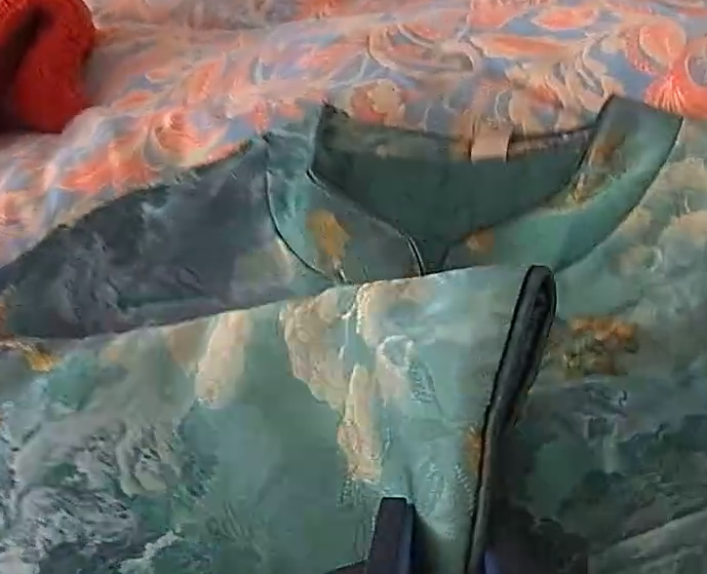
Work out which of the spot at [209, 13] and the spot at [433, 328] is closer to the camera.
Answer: spot at [433, 328]
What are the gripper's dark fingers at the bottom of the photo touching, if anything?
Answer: They appear to be touching the green patterned sleeve near its dark-trimmed end.
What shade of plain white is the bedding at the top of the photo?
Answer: It isn't plain white; it's patterned in orange-pink and blue.
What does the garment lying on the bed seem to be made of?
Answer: It seems to be made of a silky, brocade-like woven fabric.
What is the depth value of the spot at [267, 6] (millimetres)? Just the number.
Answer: 602
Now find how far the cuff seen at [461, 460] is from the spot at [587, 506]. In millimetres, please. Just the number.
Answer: 47
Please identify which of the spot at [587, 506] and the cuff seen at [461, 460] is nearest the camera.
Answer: cuff seen at [461, 460]
